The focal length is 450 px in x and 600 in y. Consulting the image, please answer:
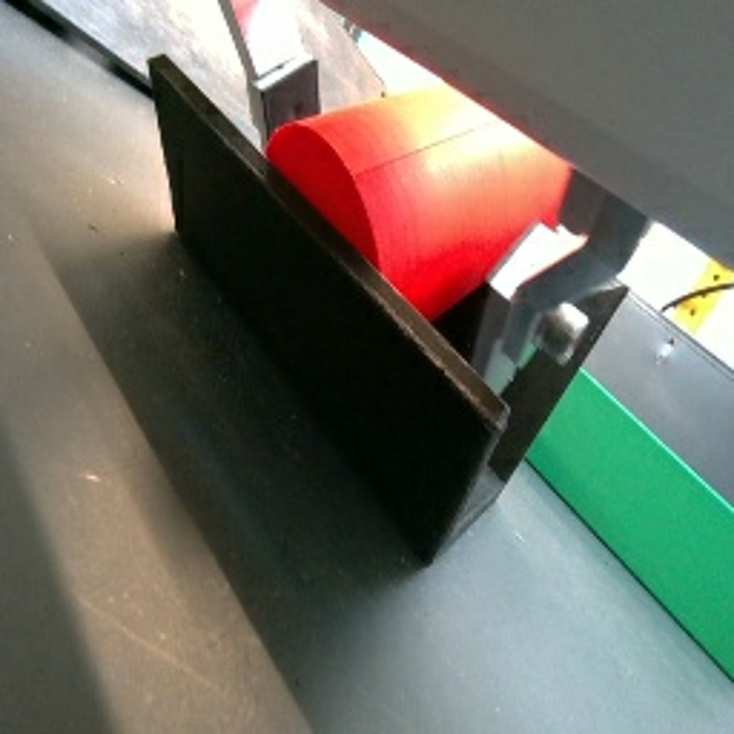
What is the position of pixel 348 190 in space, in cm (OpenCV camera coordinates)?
(-0.2, -3.1, 10.5)

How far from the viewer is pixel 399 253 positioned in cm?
10.9

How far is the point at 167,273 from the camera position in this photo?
130mm

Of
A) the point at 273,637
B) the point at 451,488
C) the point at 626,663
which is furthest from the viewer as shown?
the point at 626,663

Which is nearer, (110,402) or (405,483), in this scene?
(110,402)

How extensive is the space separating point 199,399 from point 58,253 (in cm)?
4.2

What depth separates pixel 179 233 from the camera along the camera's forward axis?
0.15m

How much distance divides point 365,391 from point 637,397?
52.5 centimetres

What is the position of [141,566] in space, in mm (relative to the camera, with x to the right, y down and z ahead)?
(-30, 20, 61)

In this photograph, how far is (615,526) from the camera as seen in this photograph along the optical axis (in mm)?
238

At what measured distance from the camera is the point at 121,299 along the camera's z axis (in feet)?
0.34

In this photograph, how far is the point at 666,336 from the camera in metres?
0.51

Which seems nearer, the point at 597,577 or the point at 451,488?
the point at 451,488

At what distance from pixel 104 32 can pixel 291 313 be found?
0.810ft

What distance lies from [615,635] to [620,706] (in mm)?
41

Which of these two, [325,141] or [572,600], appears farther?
[572,600]

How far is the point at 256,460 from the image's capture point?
9.5 cm

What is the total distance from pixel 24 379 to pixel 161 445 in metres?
0.02

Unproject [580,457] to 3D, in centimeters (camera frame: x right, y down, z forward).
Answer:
(12.3, 3.8, 24.7)

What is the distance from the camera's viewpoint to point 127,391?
8.4cm

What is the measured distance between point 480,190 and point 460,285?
2.1 centimetres

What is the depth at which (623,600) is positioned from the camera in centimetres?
19.2

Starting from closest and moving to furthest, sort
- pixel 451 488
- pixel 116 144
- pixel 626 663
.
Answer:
1. pixel 451 488
2. pixel 626 663
3. pixel 116 144
